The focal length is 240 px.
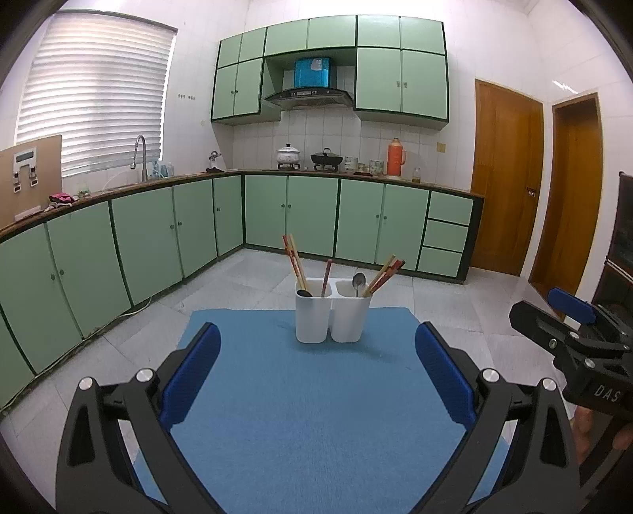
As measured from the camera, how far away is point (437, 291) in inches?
69.57

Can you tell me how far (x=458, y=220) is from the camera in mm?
1695

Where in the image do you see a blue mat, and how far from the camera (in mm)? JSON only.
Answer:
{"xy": [309, 411], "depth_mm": 336}

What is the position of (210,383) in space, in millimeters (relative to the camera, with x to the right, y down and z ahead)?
(-193, 222, 365)

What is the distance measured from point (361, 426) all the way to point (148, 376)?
0.352 m

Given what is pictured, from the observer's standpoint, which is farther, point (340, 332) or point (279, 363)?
point (340, 332)

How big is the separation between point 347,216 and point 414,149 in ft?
3.327

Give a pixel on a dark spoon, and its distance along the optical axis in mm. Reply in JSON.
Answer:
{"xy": [304, 293], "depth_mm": 456}

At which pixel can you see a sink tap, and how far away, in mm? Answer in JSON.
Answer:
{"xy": [144, 169], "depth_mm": 1438}

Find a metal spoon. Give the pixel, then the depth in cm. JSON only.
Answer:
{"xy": [359, 282], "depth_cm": 50.6}

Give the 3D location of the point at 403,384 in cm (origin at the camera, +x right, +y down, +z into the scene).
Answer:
(15.8, 23.2, 38.9)

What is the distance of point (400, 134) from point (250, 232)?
5.858ft

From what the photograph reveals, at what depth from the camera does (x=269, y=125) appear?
7.986 feet

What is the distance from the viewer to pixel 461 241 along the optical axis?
174.5 centimetres

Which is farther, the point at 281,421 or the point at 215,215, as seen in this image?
the point at 215,215

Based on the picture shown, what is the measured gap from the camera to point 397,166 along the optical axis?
1.784 meters

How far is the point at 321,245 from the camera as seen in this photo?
216.1 cm

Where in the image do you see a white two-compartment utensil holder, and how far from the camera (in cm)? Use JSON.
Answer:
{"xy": [333, 316], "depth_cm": 48.3}

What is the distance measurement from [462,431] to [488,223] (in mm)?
2461

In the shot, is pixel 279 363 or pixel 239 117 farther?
pixel 239 117

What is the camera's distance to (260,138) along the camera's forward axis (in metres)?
2.519

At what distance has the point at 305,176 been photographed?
1.976 meters
